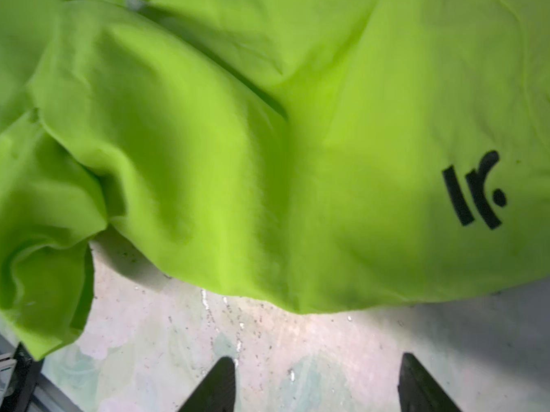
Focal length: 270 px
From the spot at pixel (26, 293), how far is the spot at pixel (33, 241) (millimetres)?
roughly 20 mm

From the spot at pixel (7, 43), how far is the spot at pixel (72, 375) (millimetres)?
roughly 279 mm

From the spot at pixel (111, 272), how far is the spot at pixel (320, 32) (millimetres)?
roughly 234 mm

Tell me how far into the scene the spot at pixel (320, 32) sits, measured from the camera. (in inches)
About 5.8 in.

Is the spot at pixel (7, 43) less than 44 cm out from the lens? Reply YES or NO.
YES

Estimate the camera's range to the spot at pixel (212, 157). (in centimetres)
14.8 cm.

